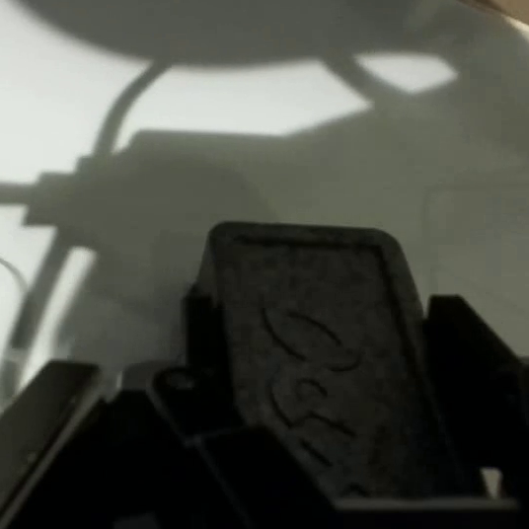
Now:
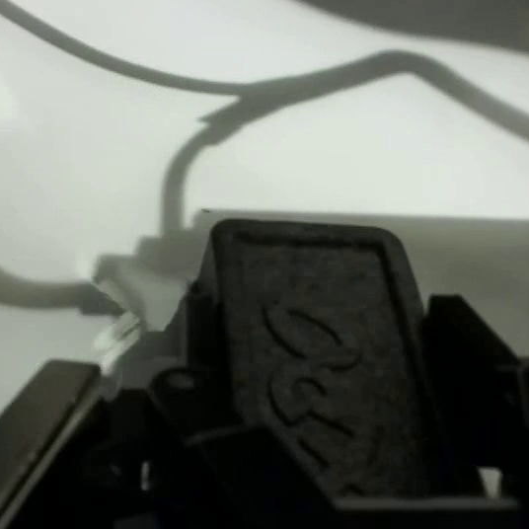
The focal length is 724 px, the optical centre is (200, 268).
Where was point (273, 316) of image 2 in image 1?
moved
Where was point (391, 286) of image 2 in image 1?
on the gripper
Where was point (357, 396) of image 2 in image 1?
moved
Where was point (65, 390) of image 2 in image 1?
on the gripper
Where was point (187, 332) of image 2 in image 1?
on the gripper
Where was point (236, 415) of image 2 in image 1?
on the gripper
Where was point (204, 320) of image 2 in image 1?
on the gripper
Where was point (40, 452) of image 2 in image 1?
on the gripper
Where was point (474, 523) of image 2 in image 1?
on the gripper
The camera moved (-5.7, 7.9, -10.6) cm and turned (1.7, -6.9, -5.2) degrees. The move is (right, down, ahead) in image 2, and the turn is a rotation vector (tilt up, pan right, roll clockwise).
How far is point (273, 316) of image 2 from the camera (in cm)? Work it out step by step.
Match in image 1: it moved, so can't triangulate
Depth by eye ~ 15.7 cm
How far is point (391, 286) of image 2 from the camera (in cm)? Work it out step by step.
Match in image 1: it moves with the camera, so can't triangulate
Depth by eye ~ 16.5 cm
